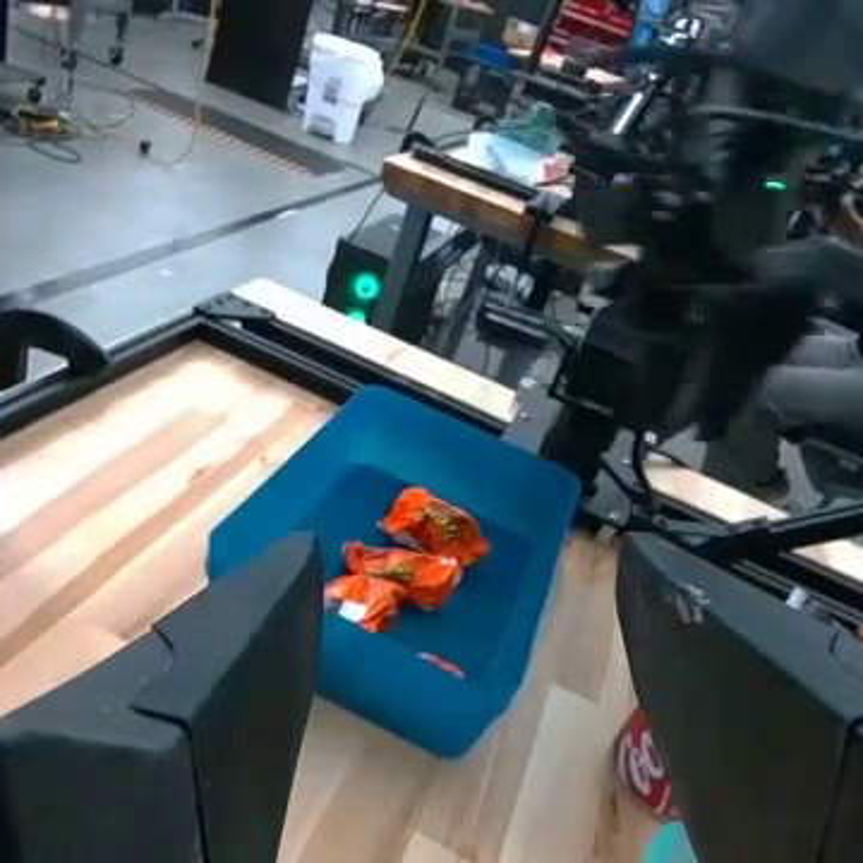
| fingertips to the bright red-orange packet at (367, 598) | 37 centimeters |
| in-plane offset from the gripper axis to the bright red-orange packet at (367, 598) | 4 centimeters left, 20 centimeters down |
